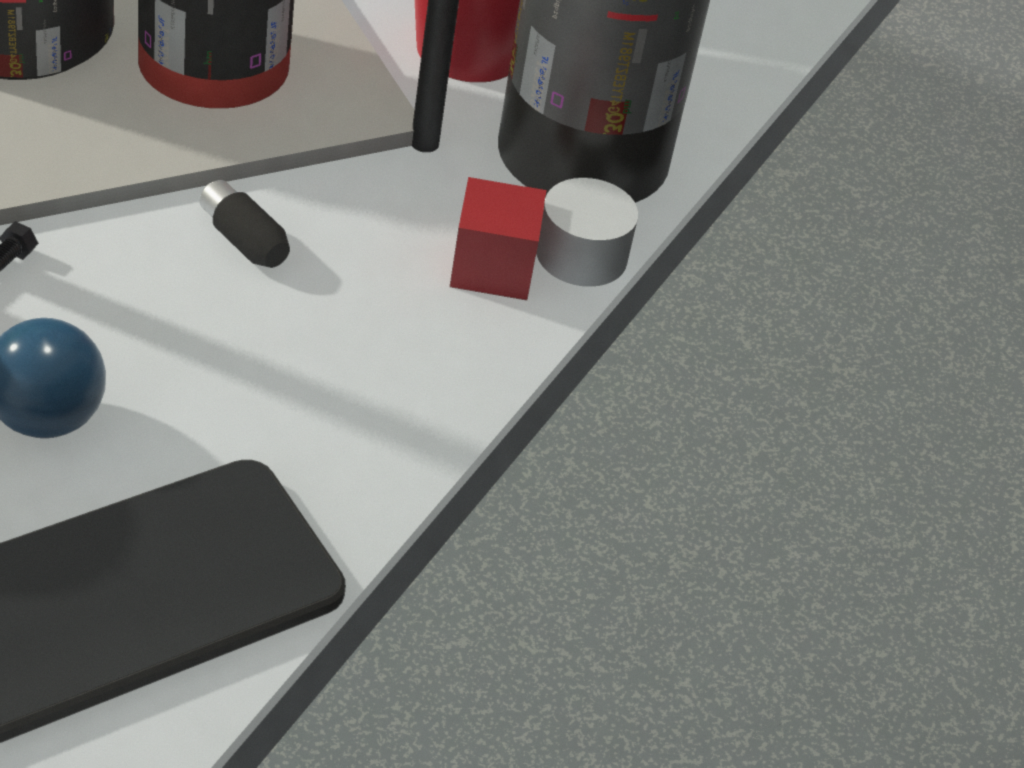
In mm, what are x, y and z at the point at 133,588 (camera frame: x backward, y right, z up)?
(-684, -126, -68)

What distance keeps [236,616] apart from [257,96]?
277 millimetres

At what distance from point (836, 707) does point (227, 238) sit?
0.859 m

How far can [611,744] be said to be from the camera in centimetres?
148.5

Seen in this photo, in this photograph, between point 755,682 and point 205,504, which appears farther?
point 755,682

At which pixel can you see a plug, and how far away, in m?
[245, 224], 0.806 m

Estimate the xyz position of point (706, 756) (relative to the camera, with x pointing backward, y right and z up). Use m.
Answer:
(-1.489, 0.141, -0.270)

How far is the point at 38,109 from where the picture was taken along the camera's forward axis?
0.852m

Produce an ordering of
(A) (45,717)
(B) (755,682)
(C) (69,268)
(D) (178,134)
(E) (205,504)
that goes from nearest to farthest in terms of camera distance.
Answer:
1. (A) (45,717)
2. (E) (205,504)
3. (C) (69,268)
4. (D) (178,134)
5. (B) (755,682)

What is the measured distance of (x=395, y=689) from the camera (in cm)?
149.4

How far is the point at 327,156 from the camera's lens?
2.834ft

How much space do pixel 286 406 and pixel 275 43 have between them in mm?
180

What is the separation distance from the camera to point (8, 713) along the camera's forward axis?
643 millimetres

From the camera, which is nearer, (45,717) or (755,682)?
(45,717)

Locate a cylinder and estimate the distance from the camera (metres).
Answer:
[586, 232], 0.817 metres

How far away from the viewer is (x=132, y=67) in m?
0.880

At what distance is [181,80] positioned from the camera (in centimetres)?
86.0

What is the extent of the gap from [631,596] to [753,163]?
2.311ft

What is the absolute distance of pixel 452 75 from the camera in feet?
3.008
